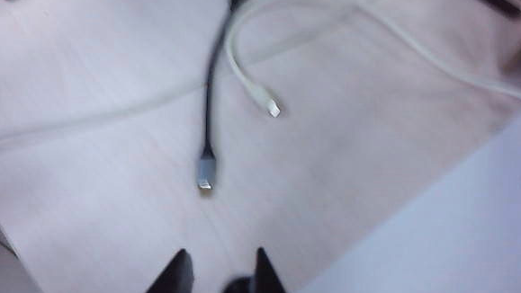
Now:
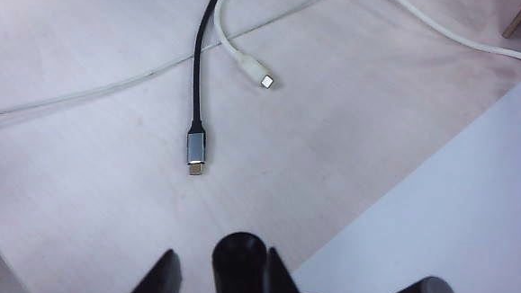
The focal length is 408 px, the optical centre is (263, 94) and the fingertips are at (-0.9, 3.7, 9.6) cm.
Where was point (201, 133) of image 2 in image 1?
[211, 158]
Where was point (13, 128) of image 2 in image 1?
[38, 146]
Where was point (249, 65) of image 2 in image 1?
[258, 93]
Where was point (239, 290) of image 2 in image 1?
out of view
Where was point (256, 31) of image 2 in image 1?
[265, 60]
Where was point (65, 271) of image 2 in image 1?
[78, 279]
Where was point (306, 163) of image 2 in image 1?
[308, 189]
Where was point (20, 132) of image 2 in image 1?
[43, 150]
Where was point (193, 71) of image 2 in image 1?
[206, 98]
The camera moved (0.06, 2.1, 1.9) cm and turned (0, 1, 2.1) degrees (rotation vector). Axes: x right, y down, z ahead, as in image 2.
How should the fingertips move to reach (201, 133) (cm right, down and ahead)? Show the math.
Match in image 1: (211, 158)
Lens distortion: small
Without the rotation = (211, 158) rotated by (0, -1, -2.1) degrees = (206, 160)
Shift in y = 160 - 133 = 27 px
Pixels from centre = 160 - 94 = 66 px
Depth = (focal length · move down - pixels from centre · move ahead) / shift = (408 · 2.1 - 66 · 1.9) / 27 = (856.8 - 125.4) / 27 = 731.4 / 27 = 27.1 cm
Right of the camera = (x - centre x) · depth / focal length = (201 - 263) · 27.1 / 408 = -4.1 cm
Down from the camera = (y - centre y) · depth / focal length = (133 - 94) · 27.1 / 408 = 2.6 cm
From the fingertips = (right, down, depth) - fingertips = (-4.1, 2.6, 27.1) - (-0.9, 3.7, 9.6) = (-3.2, -1.1, 17.5) cm
Between the fingers? no
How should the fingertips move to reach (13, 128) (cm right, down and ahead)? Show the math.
Match in image 1: (38, 146)
Lens distortion: small
Without the rotation = (38, 146) rotated by (0, -1, -2.1) degrees = (31, 155)
Shift in y = 155 - 128 = 27 px
Pixels from centre = 155 - 94 = 61 px
Depth = (focal length · move down - pixels from centre · move ahead) / shift = (408 · 2.1 - 61 · 1.9) / 27 = (856.8 - 115.9) / 27 = 740.9 / 27 = 27.4 cm
Right of the camera ≈ -16.6 cm
Down from the camera ≈ 2.2 cm
From the fingertips = (right, down, depth) - fingertips = (-16.6, 2.2, 27.4) - (-0.9, 3.7, 9.6) = (-15.7, -1.5, 17.8) cm
Between the fingers? no
